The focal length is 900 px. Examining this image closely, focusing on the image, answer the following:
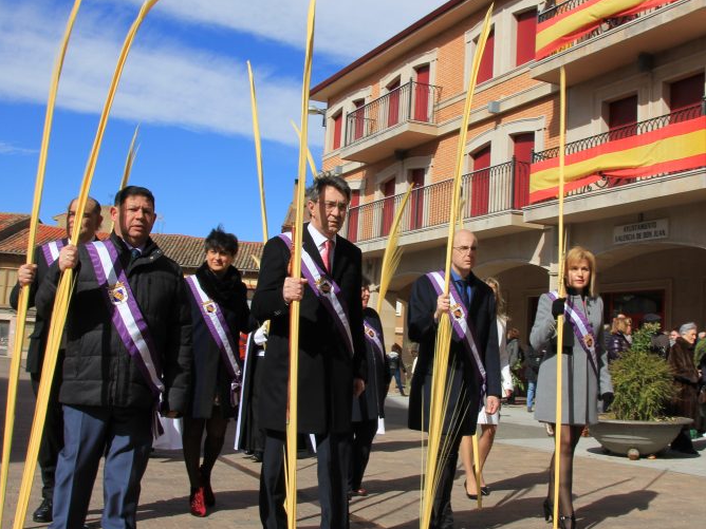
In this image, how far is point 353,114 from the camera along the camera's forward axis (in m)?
29.1

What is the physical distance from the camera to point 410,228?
24.4 m

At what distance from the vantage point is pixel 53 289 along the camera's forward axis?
482 centimetres

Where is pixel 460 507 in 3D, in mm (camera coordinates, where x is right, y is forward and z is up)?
(859, 7213, -1941)

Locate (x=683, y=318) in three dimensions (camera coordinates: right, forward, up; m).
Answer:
(7.10, 18.97, -1.16)

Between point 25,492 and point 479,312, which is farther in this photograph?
point 479,312

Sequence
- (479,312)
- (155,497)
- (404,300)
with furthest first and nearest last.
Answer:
(404,300) > (155,497) > (479,312)

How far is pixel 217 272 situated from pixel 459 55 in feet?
61.3

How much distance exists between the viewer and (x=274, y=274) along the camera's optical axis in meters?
4.90

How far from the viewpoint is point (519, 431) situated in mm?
14221

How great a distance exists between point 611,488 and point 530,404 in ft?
33.1

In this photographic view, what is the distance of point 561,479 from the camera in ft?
19.4

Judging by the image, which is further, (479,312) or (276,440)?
(479,312)

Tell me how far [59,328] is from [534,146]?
18.0 metres

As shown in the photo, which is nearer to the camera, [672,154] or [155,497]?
[155,497]

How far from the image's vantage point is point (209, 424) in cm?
684

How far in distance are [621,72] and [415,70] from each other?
9334mm

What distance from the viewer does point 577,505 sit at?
7.43 m

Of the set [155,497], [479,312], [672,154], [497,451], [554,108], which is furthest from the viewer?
[554,108]

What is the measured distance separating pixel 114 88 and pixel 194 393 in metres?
2.94

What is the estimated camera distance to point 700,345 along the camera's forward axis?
11405mm

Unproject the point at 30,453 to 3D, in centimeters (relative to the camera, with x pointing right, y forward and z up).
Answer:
(-146, 424, -86)

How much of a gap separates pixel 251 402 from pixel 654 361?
5.98 metres
